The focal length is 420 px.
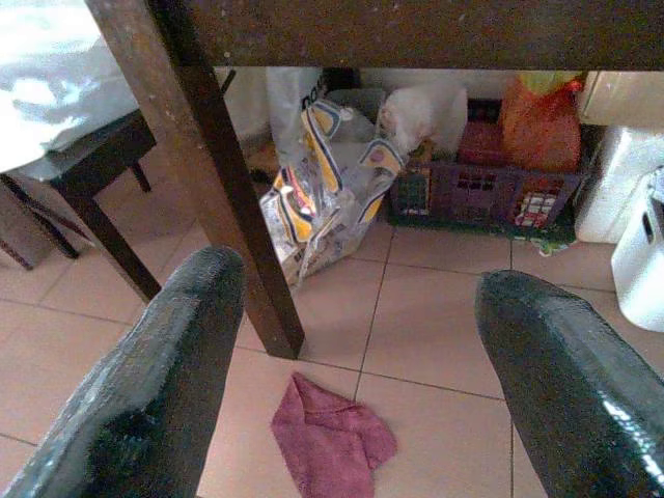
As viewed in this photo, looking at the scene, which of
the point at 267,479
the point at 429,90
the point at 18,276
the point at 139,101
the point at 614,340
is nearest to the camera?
the point at 614,340

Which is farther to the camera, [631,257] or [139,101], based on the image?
[631,257]

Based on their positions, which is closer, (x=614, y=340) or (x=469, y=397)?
(x=614, y=340)

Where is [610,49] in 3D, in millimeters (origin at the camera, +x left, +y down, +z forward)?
(-189, -132, 282)

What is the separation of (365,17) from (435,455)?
2.320ft

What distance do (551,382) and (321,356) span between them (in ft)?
2.779

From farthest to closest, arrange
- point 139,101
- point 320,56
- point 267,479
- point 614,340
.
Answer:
point 267,479 > point 139,101 > point 320,56 > point 614,340

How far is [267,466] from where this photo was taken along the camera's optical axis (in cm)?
75.6

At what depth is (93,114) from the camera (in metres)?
0.717

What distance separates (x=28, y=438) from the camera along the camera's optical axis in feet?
2.772

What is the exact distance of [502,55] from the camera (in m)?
0.305

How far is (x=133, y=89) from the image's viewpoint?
1.369 feet

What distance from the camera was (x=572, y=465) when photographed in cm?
6.6

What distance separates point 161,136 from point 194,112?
0.198ft

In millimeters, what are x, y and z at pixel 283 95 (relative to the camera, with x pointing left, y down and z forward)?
(109, -338, 955)

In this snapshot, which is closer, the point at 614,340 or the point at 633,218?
the point at 614,340

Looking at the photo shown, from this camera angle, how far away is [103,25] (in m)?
0.365

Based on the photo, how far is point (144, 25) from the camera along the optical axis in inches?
13.90

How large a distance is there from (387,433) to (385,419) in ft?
0.084

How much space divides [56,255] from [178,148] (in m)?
0.981

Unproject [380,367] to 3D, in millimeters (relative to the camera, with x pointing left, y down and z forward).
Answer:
(-98, 250, 856)

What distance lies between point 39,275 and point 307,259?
780 millimetres

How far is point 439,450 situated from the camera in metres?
0.741
